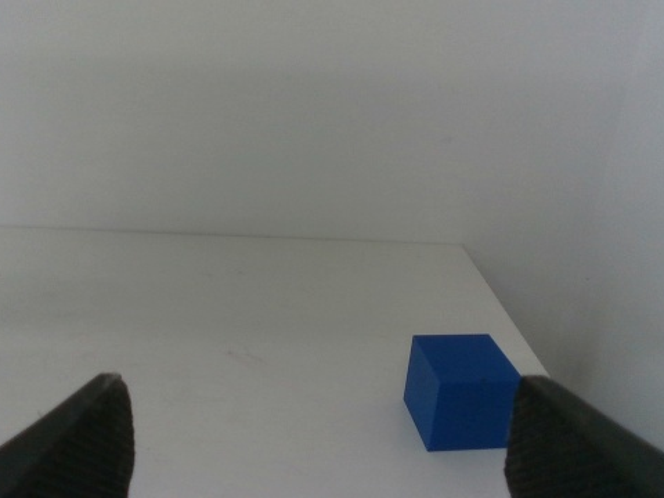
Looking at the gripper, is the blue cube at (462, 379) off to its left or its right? I'd say right.
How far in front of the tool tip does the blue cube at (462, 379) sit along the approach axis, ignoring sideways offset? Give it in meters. 0.208m or so.
